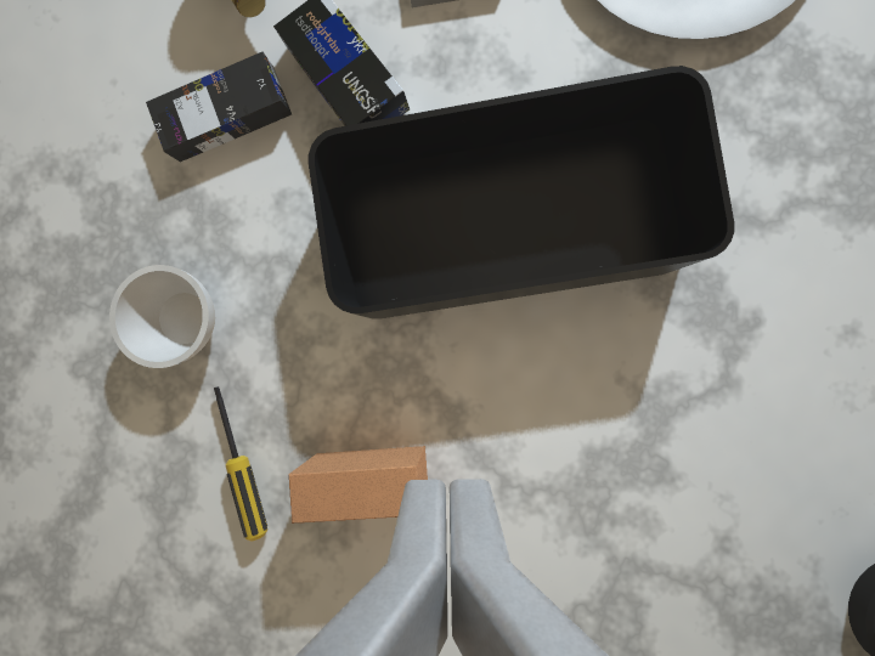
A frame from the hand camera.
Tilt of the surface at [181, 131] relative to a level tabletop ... 0°
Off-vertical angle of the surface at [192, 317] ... 90°
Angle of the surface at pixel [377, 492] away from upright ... 90°
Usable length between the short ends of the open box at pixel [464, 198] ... 27.7 centimeters
